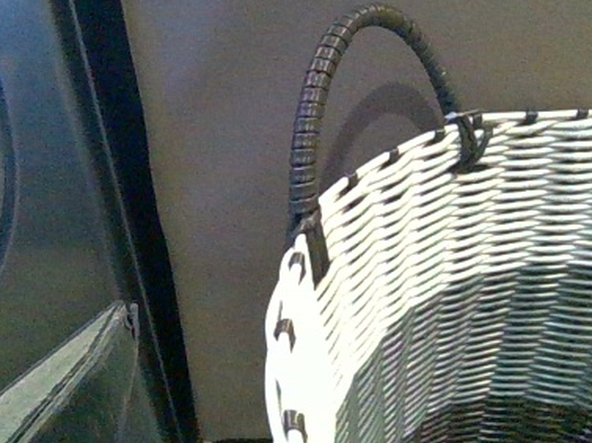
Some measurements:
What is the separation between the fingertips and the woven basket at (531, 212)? The Euclidean distance from the gripper fingertips to the woven basket at (531, 212) is 33.6 cm.
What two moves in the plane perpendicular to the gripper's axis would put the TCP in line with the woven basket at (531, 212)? Aligning the claw with the woven basket at (531, 212) in the end effector's frame takes 12.6 cm right and 15.9 cm down.
